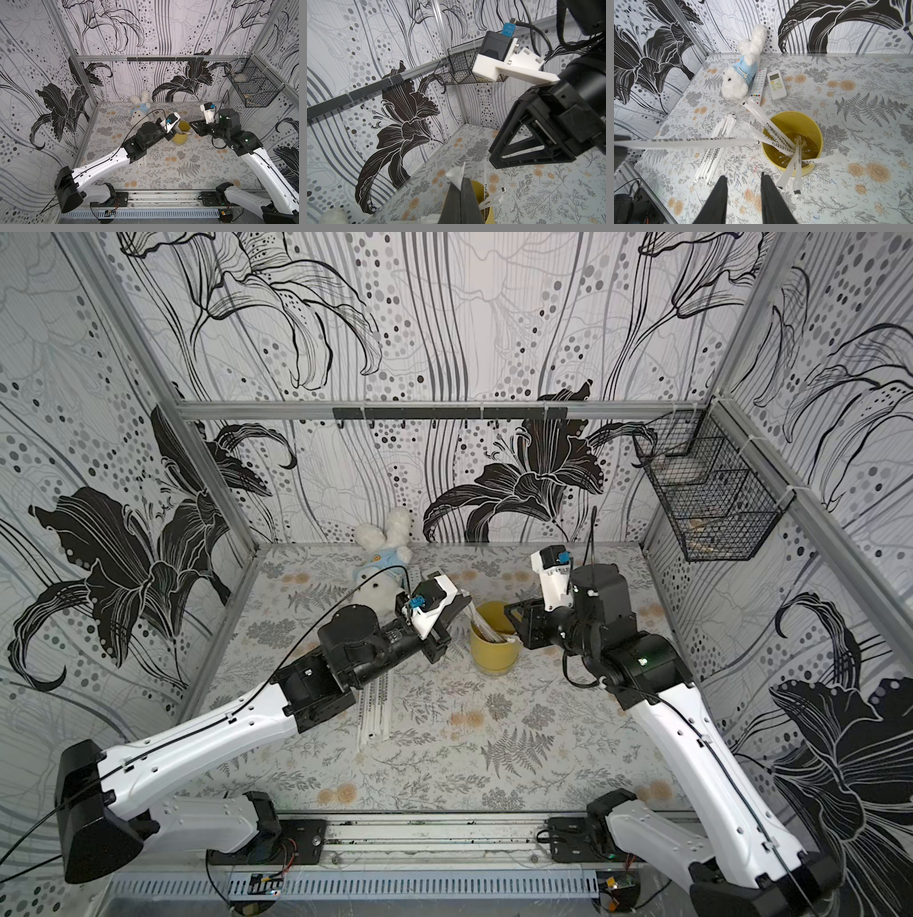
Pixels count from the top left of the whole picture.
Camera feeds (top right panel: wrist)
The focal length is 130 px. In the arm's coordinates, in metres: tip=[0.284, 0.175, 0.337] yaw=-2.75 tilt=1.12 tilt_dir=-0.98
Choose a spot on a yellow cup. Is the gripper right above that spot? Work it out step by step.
Yellow cup: pixel (793, 114)
Going straight down, the gripper lands at: (791, 201)
Error right in the image ≈ 0.049 m
Error up in the image ≈ 0.141 m
Image right, in the arm's axes = (cos(yaw), sin(yaw)) = (cos(-2.75), sin(-2.75)) = (-0.924, -0.382)
Image up, in the arm's axes = (-sin(yaw), cos(yaw)) = (0.382, -0.924)
Move = error right * image right + error up * image up = 0.049 * (-0.924, -0.382) + 0.141 * (0.382, -0.924) = (0.009, -0.149) m
Target = tip + move = (0.284, 0.175) + (0.009, -0.149) = (0.293, 0.026) m
Length of the move = sqrt(0.009^2 + (-0.149)^2) = 0.149 m
Lined up (within 0.02 m)? 0.149 >= 0.02, so no
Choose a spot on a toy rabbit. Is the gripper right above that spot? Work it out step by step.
Toy rabbit: pixel (736, 86)
Going straight down, the gripper lands at: (791, 201)
Error right in the image ≈ -0.124 m
Error up in the image ≈ 0.337 m
Image right, in the arm's axes = (cos(yaw), sin(yaw)) = (cos(-2.75), sin(-2.75)) = (-0.924, -0.382)
Image up, in the arm's axes = (-sin(yaw), cos(yaw)) = (0.382, -0.924)
Move = error right * image right + error up * image up = -0.124 * (-0.924, -0.382) + 0.337 * (0.382, -0.924) = (0.243, -0.264) m
Target = tip + move = (0.284, 0.175) + (0.243, -0.264) = (0.527, -0.089) m
Length of the move = sqrt(0.243^2 + (-0.264)^2) = 0.359 m
Lined up (within 0.02 m)? 0.359 >= 0.02, so no
